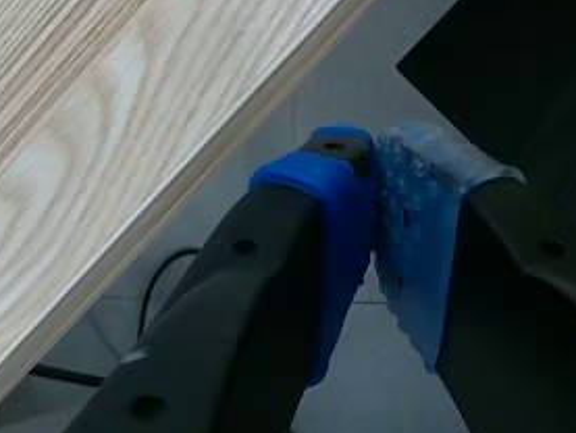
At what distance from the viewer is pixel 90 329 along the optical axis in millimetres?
1055

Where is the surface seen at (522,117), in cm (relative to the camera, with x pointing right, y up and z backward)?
(11.0, 4.6, -37.7)

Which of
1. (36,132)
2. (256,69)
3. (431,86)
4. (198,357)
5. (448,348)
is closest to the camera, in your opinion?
(198,357)

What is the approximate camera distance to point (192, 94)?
18.8 centimetres

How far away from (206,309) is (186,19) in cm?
12.4

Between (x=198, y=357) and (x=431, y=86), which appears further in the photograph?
(x=431, y=86)

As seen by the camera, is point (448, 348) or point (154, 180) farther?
point (154, 180)

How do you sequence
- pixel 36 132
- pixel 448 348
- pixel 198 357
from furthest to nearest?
pixel 36 132
pixel 448 348
pixel 198 357

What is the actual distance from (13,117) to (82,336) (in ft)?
2.921

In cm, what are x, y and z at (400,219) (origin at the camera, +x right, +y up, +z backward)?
(1.5, 0.0, -11.0)

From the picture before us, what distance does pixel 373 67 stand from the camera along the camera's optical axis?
913 millimetres

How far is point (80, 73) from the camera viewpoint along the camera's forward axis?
0.656 feet

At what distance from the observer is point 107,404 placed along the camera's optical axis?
0.225 feet

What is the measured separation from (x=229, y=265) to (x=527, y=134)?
1.033 ft

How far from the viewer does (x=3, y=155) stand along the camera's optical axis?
0.208m

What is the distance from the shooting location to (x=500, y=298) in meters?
0.087

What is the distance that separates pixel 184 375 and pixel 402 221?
0.154 ft

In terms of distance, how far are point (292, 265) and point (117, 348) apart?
982 mm

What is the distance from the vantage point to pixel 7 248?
206 mm

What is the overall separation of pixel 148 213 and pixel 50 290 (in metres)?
0.032

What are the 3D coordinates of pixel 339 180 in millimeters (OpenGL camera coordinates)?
(7, 5, -104)

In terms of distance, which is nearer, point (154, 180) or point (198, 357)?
point (198, 357)

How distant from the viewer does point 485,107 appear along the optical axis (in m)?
0.385
